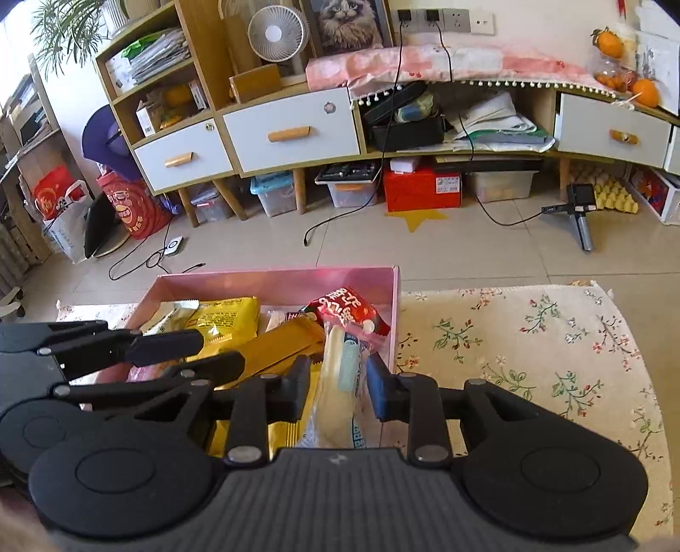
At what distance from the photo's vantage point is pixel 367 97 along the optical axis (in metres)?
0.671

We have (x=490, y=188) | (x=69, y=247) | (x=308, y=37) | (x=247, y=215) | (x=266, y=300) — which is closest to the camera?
(x=266, y=300)

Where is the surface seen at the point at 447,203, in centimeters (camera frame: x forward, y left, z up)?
(85.9, -32.2, 24.8)

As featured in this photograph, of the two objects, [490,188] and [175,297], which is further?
[490,188]

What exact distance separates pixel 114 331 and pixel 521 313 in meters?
0.291

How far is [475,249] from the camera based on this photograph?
741mm

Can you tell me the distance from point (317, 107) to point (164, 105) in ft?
1.892

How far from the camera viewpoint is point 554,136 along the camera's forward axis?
2.030ft

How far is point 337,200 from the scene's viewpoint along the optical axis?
0.950m

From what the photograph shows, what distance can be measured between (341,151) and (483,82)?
0.426 meters

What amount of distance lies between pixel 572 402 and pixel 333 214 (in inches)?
34.16

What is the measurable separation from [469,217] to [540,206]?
246 millimetres

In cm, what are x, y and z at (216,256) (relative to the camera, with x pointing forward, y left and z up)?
(94.9, 38.4, 10.3)

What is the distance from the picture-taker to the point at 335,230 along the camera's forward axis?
2.967 feet

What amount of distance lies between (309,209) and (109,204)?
101.8 cm

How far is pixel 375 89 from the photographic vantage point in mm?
648

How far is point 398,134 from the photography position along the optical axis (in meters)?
0.723

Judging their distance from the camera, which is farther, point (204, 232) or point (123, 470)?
point (204, 232)

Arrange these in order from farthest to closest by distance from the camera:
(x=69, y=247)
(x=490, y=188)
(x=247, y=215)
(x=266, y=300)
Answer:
1. (x=69, y=247)
2. (x=247, y=215)
3. (x=490, y=188)
4. (x=266, y=300)

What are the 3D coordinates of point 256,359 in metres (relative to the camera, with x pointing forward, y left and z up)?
(0.197, 0.053, -0.046)

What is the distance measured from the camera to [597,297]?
219mm

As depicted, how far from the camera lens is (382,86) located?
0.640m

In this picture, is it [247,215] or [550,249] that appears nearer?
[550,249]
